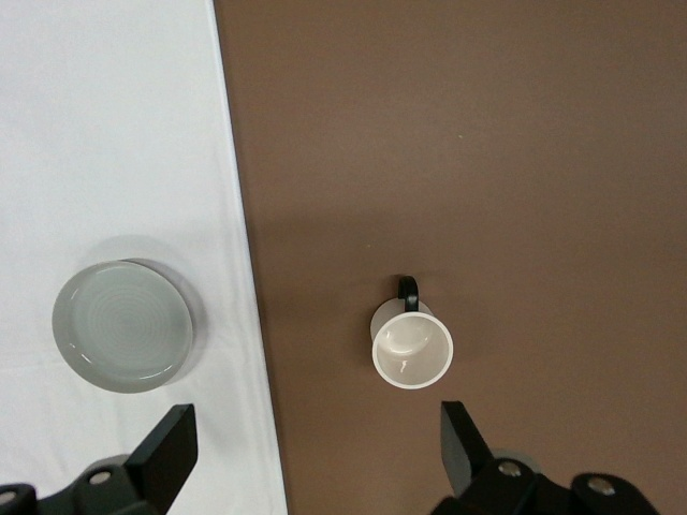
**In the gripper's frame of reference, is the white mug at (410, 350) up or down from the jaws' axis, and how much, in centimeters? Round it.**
down: 11

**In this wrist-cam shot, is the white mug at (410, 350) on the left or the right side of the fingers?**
right

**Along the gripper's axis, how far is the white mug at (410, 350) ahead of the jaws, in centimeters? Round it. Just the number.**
39

